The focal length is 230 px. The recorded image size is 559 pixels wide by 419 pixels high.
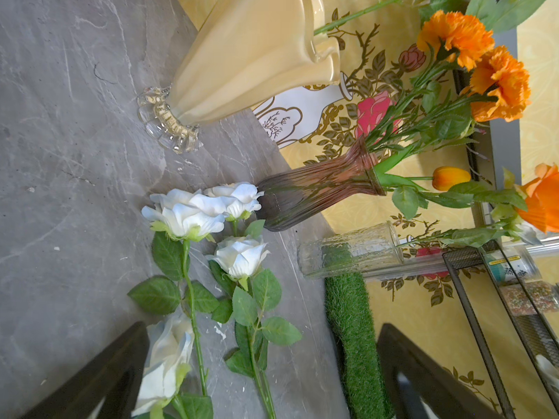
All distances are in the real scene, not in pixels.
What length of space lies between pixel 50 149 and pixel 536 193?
0.491 metres

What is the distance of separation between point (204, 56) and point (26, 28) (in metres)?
0.174

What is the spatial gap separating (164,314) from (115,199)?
126 mm

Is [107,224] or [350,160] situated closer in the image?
[107,224]

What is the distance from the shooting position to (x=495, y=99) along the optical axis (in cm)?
28.9

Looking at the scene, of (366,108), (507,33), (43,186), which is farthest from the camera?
(366,108)

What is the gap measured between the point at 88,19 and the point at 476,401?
16.99 inches

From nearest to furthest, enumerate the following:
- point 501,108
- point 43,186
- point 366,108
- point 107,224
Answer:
point 43,186
point 107,224
point 501,108
point 366,108

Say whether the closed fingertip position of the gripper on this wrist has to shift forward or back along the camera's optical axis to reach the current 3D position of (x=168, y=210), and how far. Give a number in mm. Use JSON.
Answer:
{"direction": "forward", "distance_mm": 142}

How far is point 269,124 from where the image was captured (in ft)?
2.007

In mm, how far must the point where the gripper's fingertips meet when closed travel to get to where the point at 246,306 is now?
237

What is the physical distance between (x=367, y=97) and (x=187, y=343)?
562 mm

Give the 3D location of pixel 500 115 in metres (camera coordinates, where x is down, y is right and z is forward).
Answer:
(-0.110, 0.272, 0.312)

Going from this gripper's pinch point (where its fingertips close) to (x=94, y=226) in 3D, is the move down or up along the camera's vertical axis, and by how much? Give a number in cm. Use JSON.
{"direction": "up", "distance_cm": 3.3}

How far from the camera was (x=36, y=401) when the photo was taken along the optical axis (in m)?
0.152

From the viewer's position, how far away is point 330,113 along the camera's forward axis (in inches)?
22.72

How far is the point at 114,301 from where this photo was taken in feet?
0.684

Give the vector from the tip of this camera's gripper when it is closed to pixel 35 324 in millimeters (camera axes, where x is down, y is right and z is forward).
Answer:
(32, -173, 65)

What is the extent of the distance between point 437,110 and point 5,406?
497 millimetres

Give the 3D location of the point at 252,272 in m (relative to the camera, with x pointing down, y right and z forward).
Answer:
(0.079, -0.038, 0.315)

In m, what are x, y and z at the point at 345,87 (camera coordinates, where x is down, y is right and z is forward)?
(-0.258, 0.146, 0.535)

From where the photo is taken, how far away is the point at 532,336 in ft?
1.930

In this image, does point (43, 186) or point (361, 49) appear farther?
point (361, 49)

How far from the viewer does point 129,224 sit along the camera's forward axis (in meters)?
0.239

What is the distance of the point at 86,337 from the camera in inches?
7.25

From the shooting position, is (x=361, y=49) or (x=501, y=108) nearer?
(x=501, y=108)

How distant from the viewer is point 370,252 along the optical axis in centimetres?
45.8
